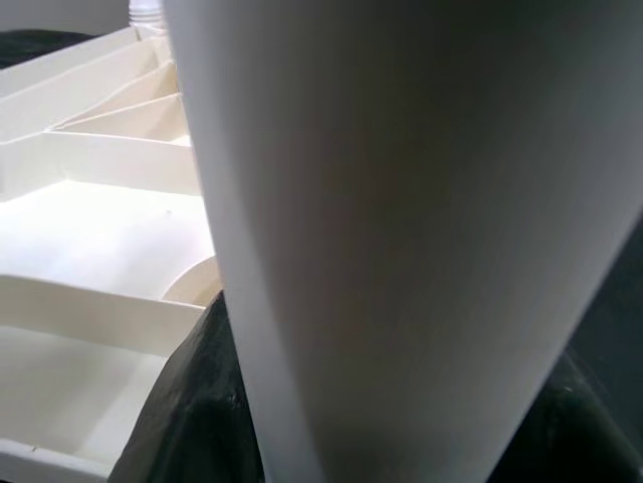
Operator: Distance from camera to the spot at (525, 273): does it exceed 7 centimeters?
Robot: nope
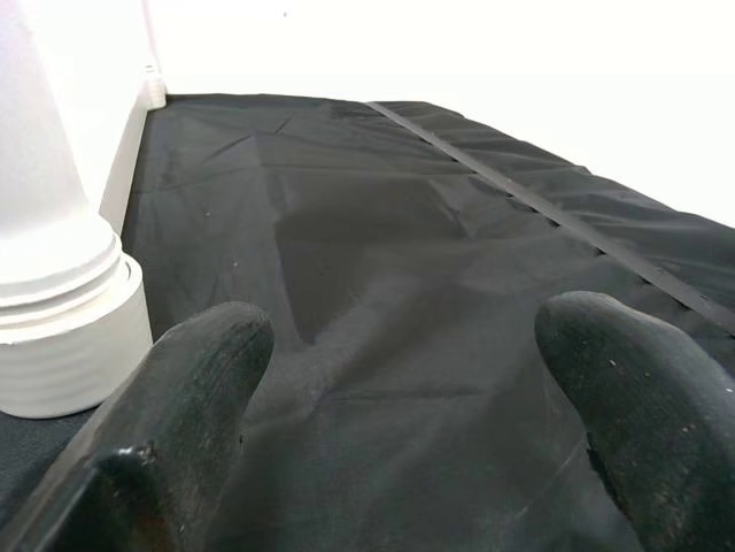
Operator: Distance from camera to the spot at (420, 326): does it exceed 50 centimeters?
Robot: nope
